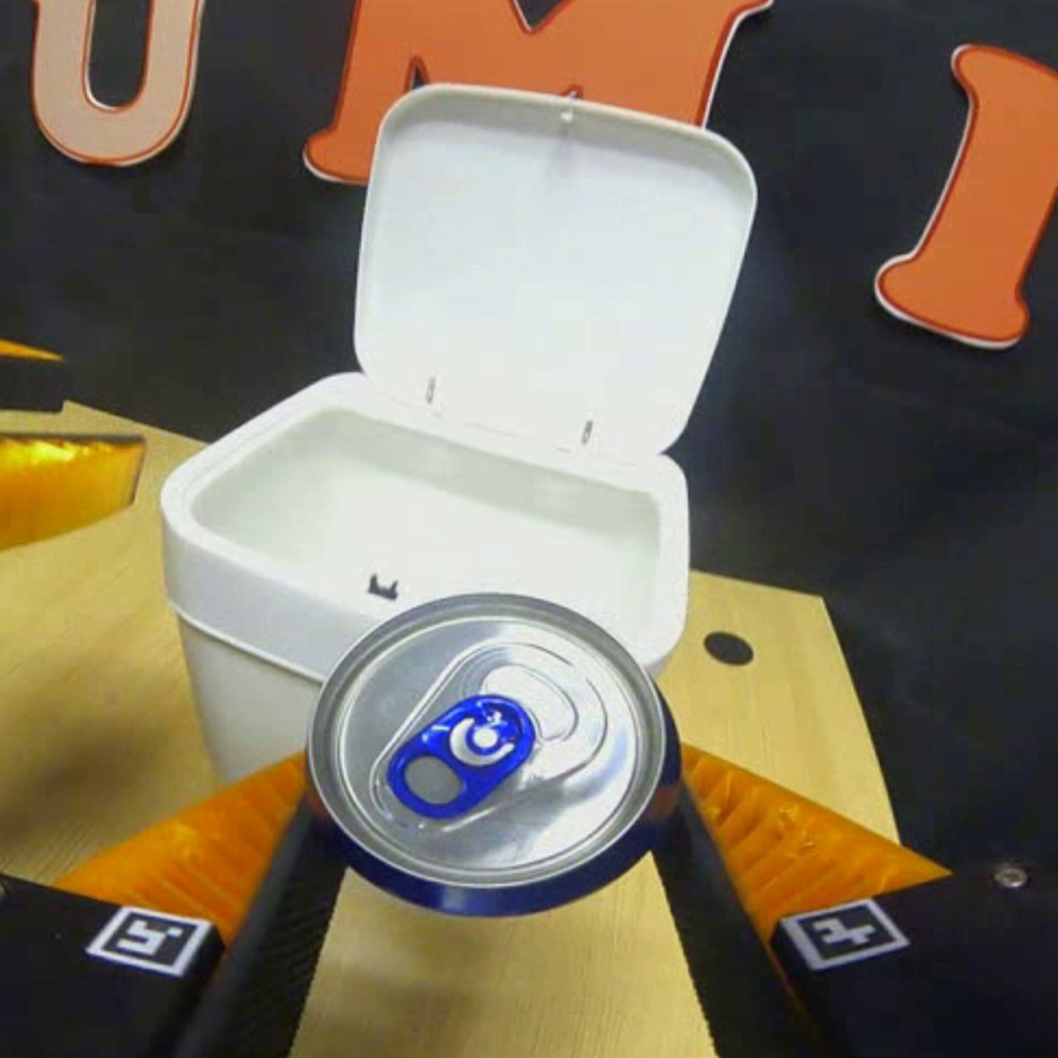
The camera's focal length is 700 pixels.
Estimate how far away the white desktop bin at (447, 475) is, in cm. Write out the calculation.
Actual size ≈ 21.4 cm
Opposite edges: (258, 416), (683, 487)
Apparent size = √((683 - 258)² + (487 - 416)²) = 431 px
Distance = focal length · actual size / apparent size = 700 · 21.4 / 431 = 34.8 cm
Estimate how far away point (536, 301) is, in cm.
34.1
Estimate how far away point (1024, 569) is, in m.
0.523
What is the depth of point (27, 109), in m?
0.560
